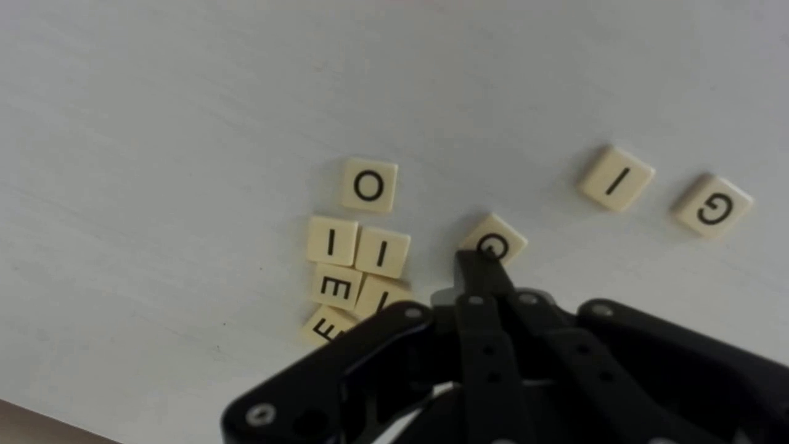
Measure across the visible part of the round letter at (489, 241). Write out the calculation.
Real span ≈ 1.9 cm
Edges: (473, 228), (511, 259)
Span in the image = √((511 - 473)² + (259 - 228)²) = 49 px
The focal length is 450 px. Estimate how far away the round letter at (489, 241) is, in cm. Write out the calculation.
Depth = focal length · real span / span in the image = 450 · 1.9 / 49 = 17.4 cm
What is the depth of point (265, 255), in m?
0.179
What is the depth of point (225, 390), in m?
0.207
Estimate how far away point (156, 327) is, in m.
0.196
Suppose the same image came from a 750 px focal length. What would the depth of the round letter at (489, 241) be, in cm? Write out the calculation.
Depth = focal length · real span / span in the image = 750 · 1.9 / 49 = 29.1 cm
